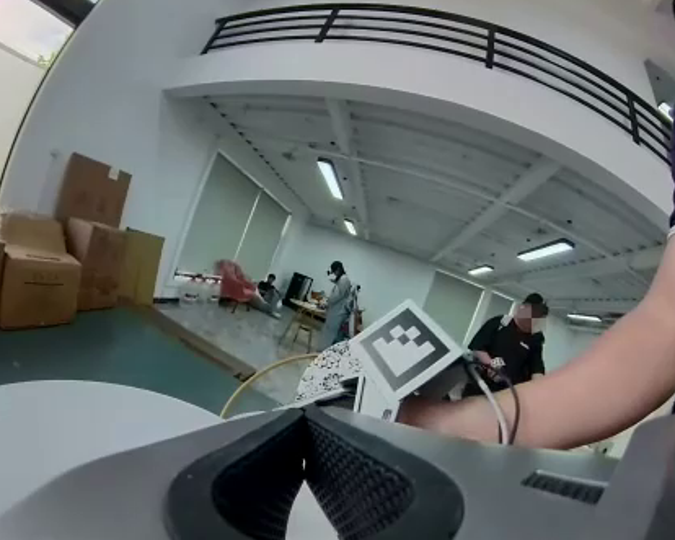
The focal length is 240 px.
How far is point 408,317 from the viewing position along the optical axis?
0.189 meters

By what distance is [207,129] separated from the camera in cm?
282.8

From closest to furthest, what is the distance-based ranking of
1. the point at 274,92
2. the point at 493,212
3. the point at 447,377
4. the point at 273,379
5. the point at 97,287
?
the point at 447,377 → the point at 97,287 → the point at 274,92 → the point at 273,379 → the point at 493,212

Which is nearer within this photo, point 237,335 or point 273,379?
point 273,379

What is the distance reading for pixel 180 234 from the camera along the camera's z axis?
9.862ft

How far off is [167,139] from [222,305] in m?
2.844

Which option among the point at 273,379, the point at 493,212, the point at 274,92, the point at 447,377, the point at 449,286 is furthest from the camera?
the point at 449,286

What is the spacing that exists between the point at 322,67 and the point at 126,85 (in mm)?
1926

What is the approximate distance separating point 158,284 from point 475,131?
3.957 metres

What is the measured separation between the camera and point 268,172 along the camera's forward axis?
14.946 feet

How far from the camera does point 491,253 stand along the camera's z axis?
14.956 ft

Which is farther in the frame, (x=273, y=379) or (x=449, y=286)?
(x=449, y=286)

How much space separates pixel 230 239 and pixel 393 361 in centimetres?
461.2

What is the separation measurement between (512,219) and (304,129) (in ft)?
9.541

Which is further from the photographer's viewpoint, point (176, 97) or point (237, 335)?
point (237, 335)

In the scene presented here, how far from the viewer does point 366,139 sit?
266.0cm

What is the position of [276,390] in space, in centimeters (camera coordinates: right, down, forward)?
(-55.6, 113.9, 210.0)

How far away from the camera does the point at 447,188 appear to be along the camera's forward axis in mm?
3023

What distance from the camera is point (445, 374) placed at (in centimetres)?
16.0

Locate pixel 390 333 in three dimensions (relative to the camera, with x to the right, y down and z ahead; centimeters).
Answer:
(4.1, 4.8, 18.5)

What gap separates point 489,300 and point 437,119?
4565 mm

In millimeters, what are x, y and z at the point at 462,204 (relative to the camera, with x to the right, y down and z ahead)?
(1734, -911, 3281)

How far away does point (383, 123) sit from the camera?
226.2cm
